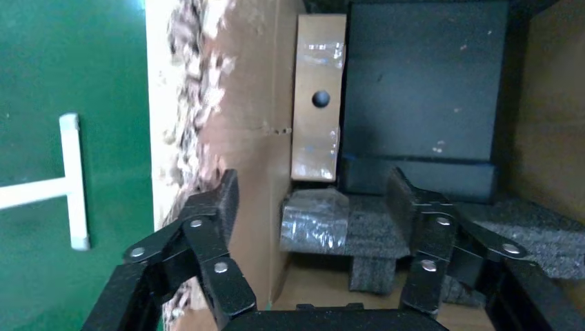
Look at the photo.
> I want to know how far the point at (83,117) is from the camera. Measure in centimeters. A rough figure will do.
37 cm or so.
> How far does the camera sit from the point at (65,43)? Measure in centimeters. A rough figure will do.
Roughly 36 cm from the viewpoint.
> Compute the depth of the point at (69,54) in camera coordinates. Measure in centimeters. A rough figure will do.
The camera is 36 cm from the point at (69,54).
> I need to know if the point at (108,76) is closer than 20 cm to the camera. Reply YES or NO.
NO.
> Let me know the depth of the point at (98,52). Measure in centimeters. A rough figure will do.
About 36 cm from the camera.
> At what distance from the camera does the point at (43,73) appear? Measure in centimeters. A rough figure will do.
37 cm from the camera.
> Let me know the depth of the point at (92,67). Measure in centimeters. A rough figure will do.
Its depth is about 36 cm.
